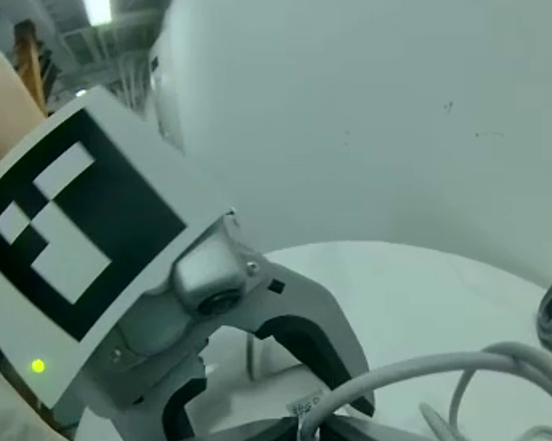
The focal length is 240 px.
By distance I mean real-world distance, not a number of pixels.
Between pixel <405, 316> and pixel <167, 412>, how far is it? 23.0 centimeters.
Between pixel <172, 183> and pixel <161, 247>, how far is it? 2.7 centimeters.
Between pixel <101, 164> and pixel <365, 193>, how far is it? 52.8 centimeters.
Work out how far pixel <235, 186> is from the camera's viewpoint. 126.2 centimeters.
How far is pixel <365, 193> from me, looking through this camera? 54.4 centimeters.
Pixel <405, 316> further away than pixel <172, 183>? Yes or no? Yes.
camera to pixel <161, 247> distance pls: 9.5 centimeters.
